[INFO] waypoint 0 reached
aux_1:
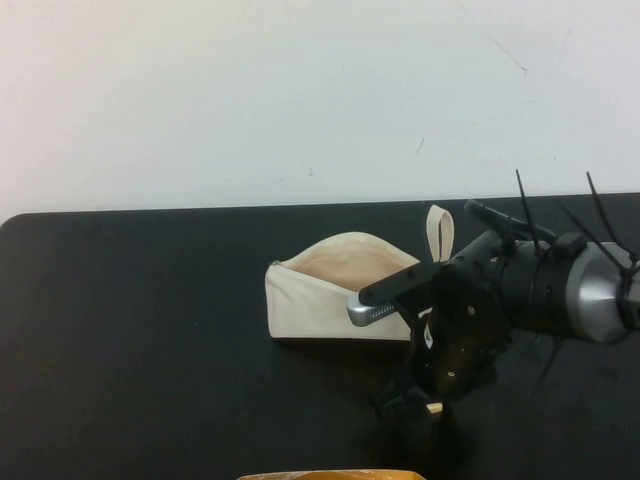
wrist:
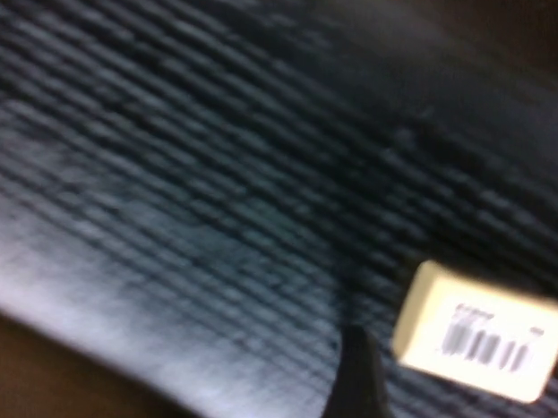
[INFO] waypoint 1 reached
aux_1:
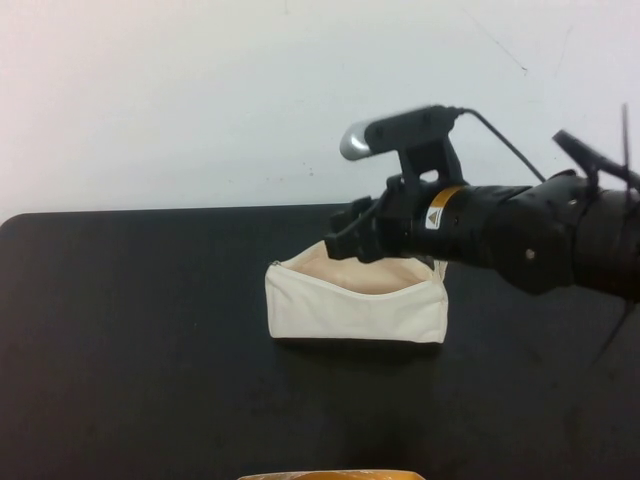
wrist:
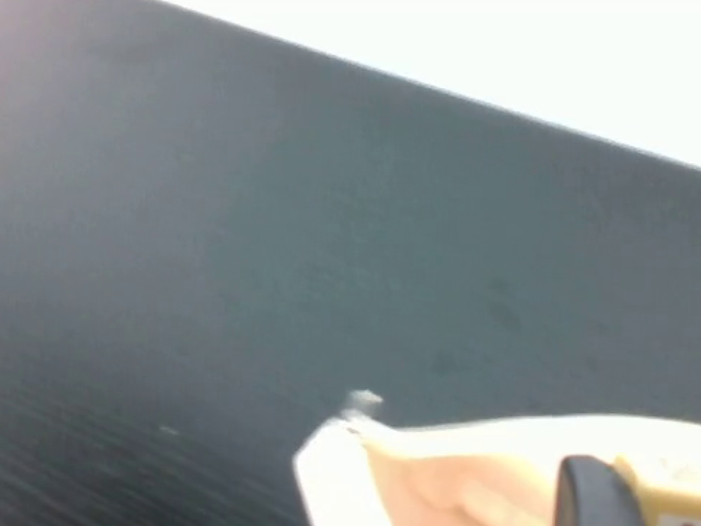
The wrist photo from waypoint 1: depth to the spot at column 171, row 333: 37.7 cm
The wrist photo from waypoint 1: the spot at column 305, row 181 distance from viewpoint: 41.9 cm
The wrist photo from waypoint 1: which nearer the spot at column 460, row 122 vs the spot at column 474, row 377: the spot at column 474, row 377
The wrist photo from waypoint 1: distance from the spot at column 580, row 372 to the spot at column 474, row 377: 4.1 cm
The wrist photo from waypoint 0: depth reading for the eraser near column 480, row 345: 12.7 cm
